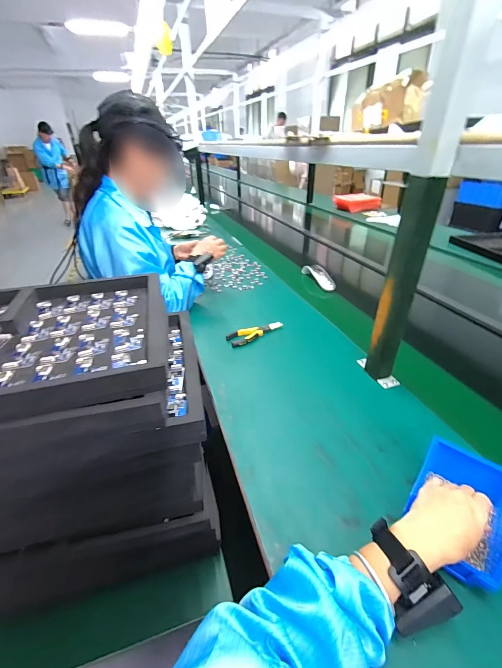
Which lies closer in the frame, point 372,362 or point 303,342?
point 372,362

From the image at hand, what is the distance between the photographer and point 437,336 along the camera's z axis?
5.359 feet

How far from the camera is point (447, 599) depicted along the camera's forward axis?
314mm

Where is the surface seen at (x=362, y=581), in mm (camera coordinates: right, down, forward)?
(106, 236, 290)

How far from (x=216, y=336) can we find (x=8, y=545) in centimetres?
53.0

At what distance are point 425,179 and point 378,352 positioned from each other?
1.060 feet

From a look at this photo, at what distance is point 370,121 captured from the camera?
1.419 meters

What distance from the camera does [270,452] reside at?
53.3cm

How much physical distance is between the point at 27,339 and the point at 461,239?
5.198 ft

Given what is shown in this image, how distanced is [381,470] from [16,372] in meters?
0.533

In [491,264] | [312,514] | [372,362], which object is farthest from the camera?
[491,264]

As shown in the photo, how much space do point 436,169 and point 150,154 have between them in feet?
2.474

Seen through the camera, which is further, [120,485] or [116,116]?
[116,116]

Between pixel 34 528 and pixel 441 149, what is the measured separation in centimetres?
75.5

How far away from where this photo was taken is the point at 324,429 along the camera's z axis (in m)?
0.567

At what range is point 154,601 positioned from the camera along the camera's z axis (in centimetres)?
54.8

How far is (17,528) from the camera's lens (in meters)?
0.391

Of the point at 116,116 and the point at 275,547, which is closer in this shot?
the point at 275,547

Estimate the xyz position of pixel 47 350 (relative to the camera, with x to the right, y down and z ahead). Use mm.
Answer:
(-267, 22, 400)

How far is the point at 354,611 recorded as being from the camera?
0.276 m

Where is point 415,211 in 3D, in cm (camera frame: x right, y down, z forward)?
(26.2, -19.6, 48.6)

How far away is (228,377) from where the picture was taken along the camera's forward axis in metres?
0.681

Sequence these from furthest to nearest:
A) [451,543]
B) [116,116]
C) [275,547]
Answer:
[116,116] → [275,547] → [451,543]
